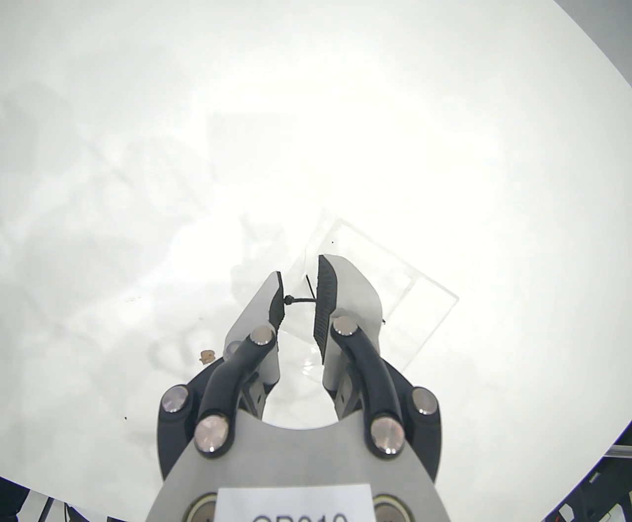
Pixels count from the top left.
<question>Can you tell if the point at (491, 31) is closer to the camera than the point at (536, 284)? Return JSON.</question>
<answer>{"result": true}</answer>
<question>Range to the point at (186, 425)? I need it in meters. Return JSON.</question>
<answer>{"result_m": 0.063}</answer>
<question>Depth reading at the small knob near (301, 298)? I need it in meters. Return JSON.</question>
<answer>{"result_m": 0.185}</answer>
